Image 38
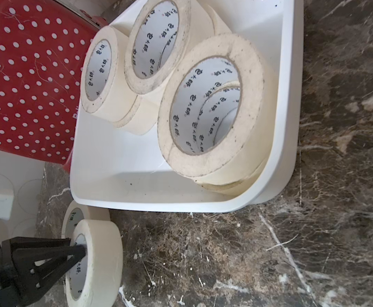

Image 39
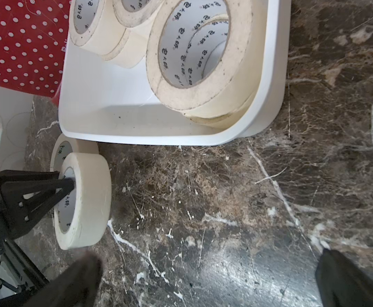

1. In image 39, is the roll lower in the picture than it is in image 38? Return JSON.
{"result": "no"}
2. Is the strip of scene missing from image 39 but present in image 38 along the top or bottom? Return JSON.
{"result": "top"}
